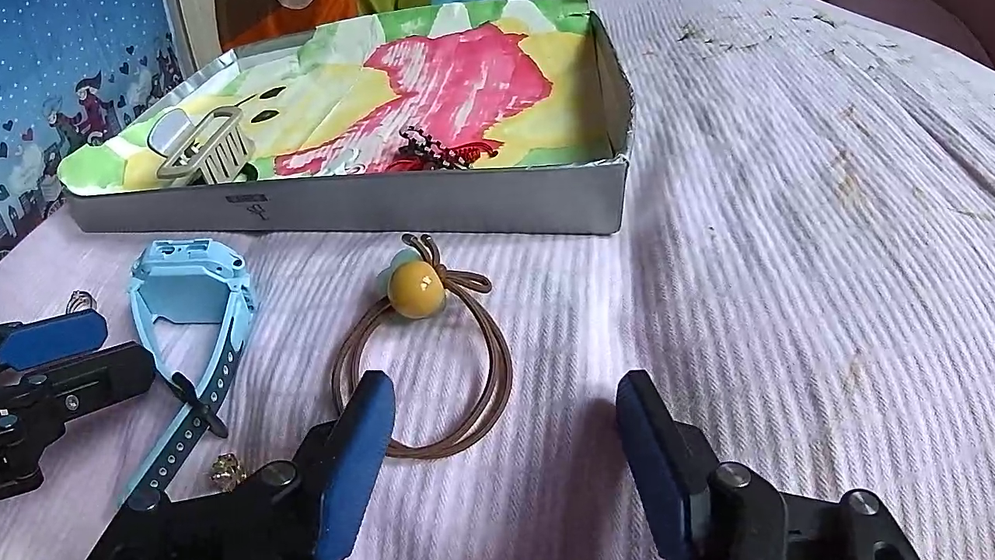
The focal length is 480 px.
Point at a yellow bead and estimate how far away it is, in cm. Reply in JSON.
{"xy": [417, 291], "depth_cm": 14.4}
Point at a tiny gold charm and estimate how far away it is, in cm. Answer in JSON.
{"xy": [226, 470], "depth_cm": 12.4}
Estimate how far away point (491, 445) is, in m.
0.119
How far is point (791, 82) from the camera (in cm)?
23.0
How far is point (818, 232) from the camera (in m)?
0.145
